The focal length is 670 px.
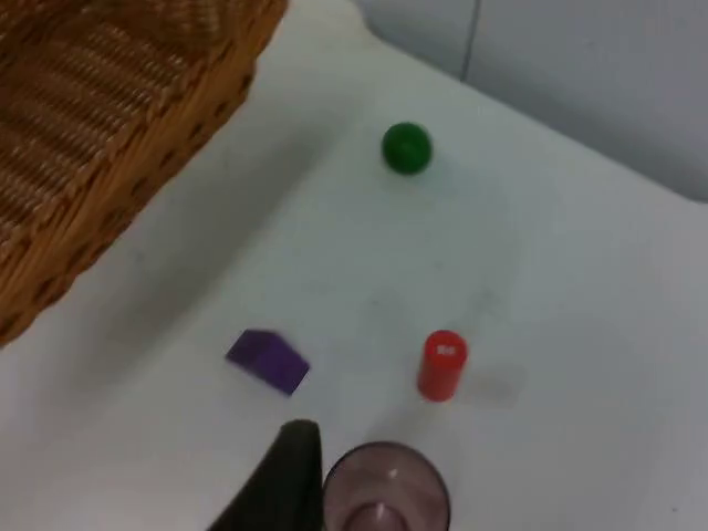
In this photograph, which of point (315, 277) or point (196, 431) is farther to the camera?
point (315, 277)

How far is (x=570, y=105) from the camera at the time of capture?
640 mm

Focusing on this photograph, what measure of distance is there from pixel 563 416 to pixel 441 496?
164 millimetres

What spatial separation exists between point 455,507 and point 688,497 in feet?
0.52

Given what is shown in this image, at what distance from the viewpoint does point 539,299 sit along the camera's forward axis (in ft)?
1.76

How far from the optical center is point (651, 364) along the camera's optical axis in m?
0.51

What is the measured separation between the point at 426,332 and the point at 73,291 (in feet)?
0.91

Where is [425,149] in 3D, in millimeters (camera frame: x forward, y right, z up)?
(578, 62, 116)

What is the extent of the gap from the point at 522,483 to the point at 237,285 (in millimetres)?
258

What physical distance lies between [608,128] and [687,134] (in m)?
0.07

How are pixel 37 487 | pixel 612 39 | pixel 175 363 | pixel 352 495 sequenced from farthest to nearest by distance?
1. pixel 612 39
2. pixel 175 363
3. pixel 37 487
4. pixel 352 495

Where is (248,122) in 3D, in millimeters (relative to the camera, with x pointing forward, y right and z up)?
(630, -97, 152)

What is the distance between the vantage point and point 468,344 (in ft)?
1.69

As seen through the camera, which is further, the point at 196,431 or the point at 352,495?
the point at 196,431

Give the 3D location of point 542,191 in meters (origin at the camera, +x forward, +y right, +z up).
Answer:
(0.596, 0.167, 0.082)

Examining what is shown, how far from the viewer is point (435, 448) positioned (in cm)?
47.2

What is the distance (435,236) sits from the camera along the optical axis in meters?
0.57

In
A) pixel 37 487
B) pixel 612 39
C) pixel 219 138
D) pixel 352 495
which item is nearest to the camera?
pixel 352 495

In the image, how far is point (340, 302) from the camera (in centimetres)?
53.1

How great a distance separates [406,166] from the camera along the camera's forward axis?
0.58 meters

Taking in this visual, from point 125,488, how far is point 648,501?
1.147 feet

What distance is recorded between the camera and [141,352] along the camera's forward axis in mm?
504

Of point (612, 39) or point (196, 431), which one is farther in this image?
point (612, 39)
